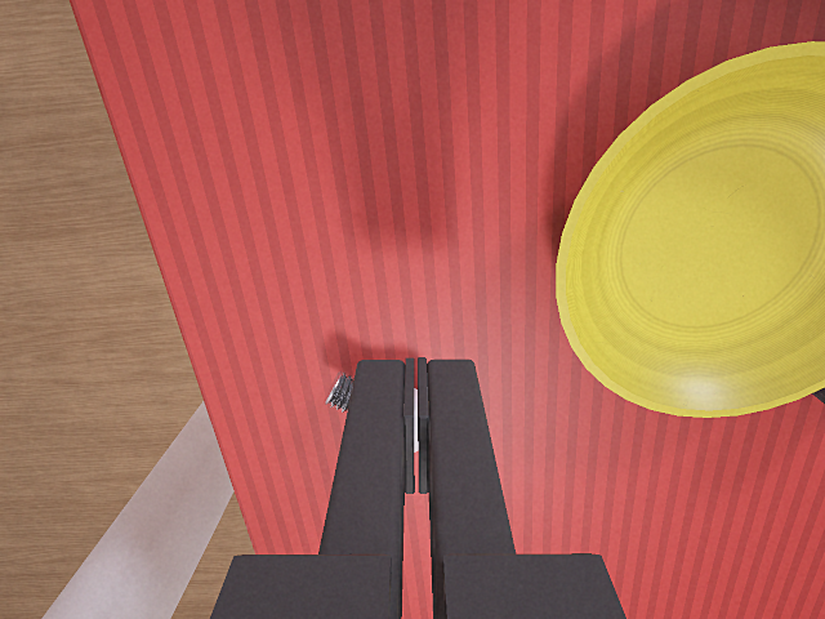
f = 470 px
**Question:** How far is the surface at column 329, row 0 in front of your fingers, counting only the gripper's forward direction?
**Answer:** In the gripper's forward direction, the gap from the tips to the surface at column 329, row 0 measures 5.0 centimeters.

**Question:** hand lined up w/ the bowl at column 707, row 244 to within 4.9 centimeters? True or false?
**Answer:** false

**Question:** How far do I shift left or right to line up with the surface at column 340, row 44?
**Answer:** Centering the tool tip on the surface at column 340, row 44 calls for a sideways translation of 2.2 centimeters to the left.

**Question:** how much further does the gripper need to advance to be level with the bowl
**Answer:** Only counting the approach direction, the bowl is forward of the fingertip plane by 4.1 centimeters.

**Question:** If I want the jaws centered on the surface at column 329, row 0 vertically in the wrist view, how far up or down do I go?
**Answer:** Looking through the wrist camera, the vertical separation between the gripper's forward line and the surface at column 329, row 0 is 9.9 centimeters up.

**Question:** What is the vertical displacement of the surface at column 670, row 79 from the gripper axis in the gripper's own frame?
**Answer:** In the end effector frame, the vertical misalignment between the approach axis and the surface at column 670, row 79 is 7.9 centimeters up.

